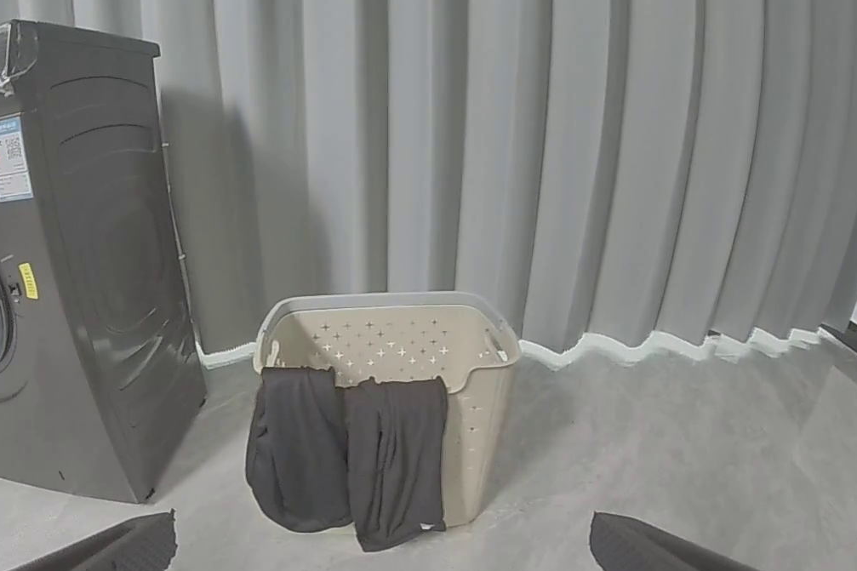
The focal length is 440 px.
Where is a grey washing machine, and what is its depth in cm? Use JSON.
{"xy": [0, 254], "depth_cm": 54.0}
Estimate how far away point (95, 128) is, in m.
0.61
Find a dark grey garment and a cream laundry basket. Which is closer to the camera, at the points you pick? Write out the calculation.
Dark grey garment: at (397, 421), depth ≈ 56.4 cm
Cream laundry basket: at (374, 335), depth ≈ 82.1 cm
Comparison: 56.4 < 82.1
Closer: dark grey garment
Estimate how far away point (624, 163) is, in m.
1.05
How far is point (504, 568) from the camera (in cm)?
64.3
